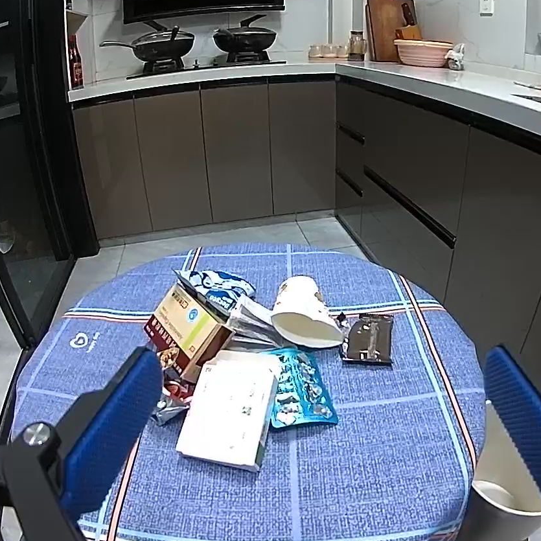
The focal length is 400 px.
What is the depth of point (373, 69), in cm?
134.9
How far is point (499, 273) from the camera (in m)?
0.852
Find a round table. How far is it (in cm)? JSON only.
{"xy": [258, 503], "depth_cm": 26.7}
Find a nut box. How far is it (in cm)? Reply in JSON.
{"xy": [188, 326], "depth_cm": 40.2}
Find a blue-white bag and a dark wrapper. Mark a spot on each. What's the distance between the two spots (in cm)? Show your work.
Blue-white bag: at (213, 287), depth: about 47.0 cm
Dark wrapper: at (369, 338), depth: about 45.1 cm
Difference in the image plane: about 19.5 cm
Depth difference = 47.0 - 45.1 = 1.9 cm
Total distance = sqrt(difference in the image plane^2 + depth difference^2) = sqrt(19.5^2 + 1.9^2) = 19.6 cm
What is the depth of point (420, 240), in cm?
121.4
